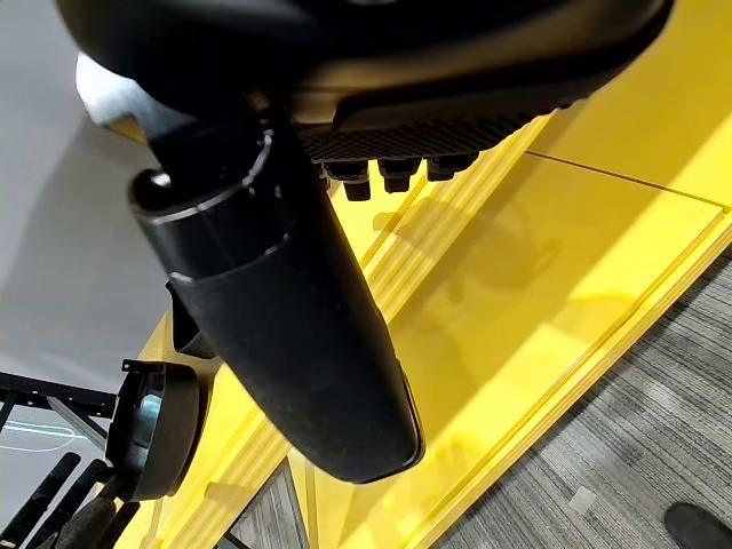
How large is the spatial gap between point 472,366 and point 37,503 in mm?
562

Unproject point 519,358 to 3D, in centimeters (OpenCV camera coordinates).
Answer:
(24.6, 12.0, 54.7)

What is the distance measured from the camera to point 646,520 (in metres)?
0.51

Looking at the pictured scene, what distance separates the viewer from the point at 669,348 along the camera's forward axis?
1.848ft

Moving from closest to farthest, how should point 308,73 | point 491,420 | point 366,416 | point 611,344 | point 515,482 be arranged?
1. point 308,73
2. point 366,416
3. point 611,344
4. point 491,420
5. point 515,482

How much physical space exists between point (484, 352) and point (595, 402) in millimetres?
222

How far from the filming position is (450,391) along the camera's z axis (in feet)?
2.01

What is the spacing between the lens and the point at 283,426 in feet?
0.27

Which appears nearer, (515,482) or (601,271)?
(601,271)

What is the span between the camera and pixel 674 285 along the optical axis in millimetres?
448

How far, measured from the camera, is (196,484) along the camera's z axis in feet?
1.11

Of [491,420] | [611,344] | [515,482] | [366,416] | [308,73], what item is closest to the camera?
[308,73]

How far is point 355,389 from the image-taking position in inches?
3.14

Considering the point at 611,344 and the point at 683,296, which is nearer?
the point at 611,344

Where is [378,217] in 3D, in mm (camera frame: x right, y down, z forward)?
(11, -51, 273)

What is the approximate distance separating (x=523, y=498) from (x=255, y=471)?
21.50 inches

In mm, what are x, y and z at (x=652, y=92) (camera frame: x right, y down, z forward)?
(451, -296, 540)

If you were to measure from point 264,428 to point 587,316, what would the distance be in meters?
0.46

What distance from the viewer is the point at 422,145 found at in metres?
0.07

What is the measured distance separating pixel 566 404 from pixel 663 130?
426 millimetres

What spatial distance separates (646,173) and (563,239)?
0.14 m

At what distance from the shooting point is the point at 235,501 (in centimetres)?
34.0
